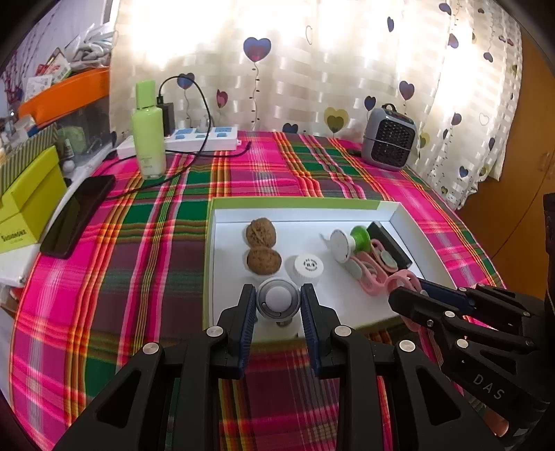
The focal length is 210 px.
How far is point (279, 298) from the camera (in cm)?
11.5
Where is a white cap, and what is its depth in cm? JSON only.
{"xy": [307, 266], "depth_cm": 18.0}
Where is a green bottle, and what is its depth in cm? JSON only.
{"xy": [147, 122], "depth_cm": 22.0}
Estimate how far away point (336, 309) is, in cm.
17.5
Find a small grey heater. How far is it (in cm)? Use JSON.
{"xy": [390, 133], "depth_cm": 35.5}
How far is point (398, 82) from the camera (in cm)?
44.8
